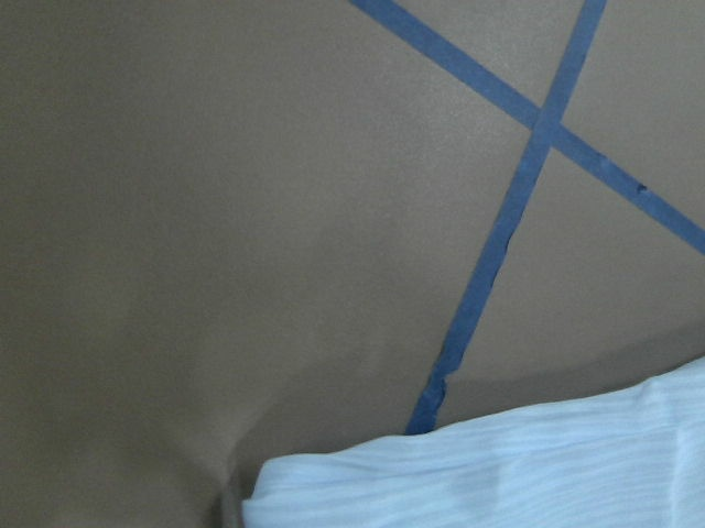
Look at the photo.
> Need depth of the spot at (621, 397) from the camera. [centimetres] A rough figure will do. Answer in a sentence.
Relative to the camera, the spot at (621, 397) sits at a depth of 20 centimeters.
> Which one is more distant from the lens: the spot at (1, 136) or the spot at (551, 70)? Answer in a sentence.
Comparing the spot at (1, 136) with the spot at (551, 70), the object at greater depth is the spot at (551, 70).
> How far do you reckon the spot at (412, 226) is from the spot at (621, 397)? [centimetres] A rough figure will do. Answer in a sentence.
As the crow flies, the spot at (412, 226) to the spot at (621, 397) is 11 centimeters.
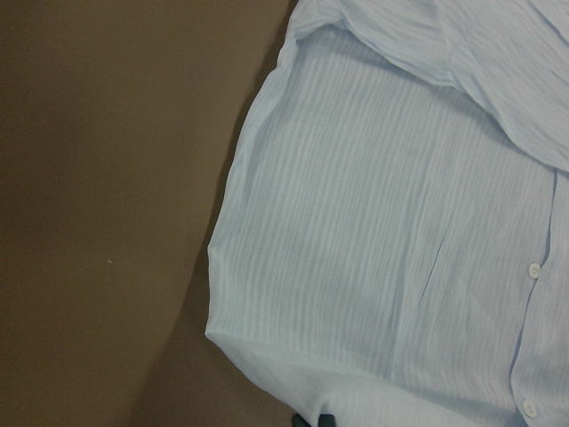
> Need depth of the spot at (189, 383) from the camera. [centimetres] A rough figure will do. Answer in a sentence.
Relative to the camera, the spot at (189, 383) sits at a depth of 27 centimeters.
> How far do you reckon the spot at (220, 306) is from the spot at (243, 38)? [centimetres] A rough figure will do. Answer in a sentence.
As the crow flies, the spot at (220, 306) to the spot at (243, 38) is 19 centimeters.
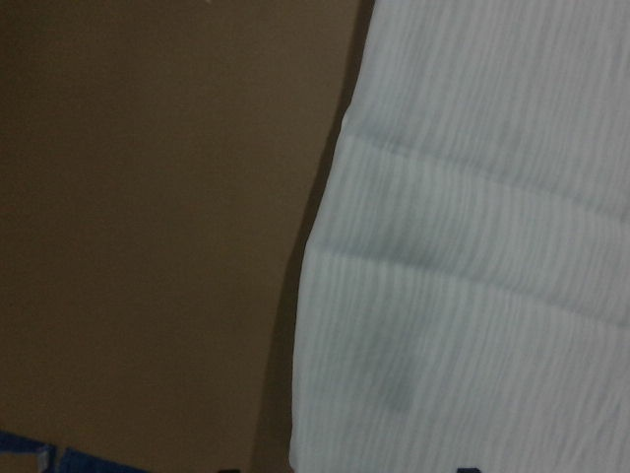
> Need depth of the spot at (604, 98) from the camera. [centimetres] A rough figure will do. Answer in a sentence.
Relative to the camera, the spot at (604, 98) sits at a depth of 18 centimeters.
> How far do you reckon the spot at (604, 98) is from the spot at (238, 215)? [centimetres] A rough figure will do. Answer in a sentence.
As the crow flies, the spot at (604, 98) to the spot at (238, 215) is 15 centimeters.
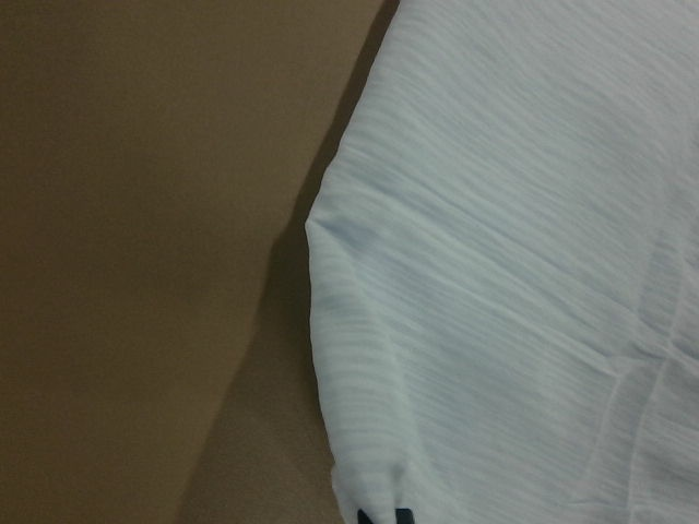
> Need depth of the spot at (281, 165) from the camera. [centimetres] A rough figure will do. Answer in a sentence.
Relative to the camera, the spot at (281, 165) sits at a depth of 20 centimeters.
> How far do you reckon the spot at (320, 306) is from the spot at (318, 104)? [centimetres] A rough figure will do. Answer in a sentence.
As the crow flies, the spot at (320, 306) to the spot at (318, 104) is 8 centimeters.
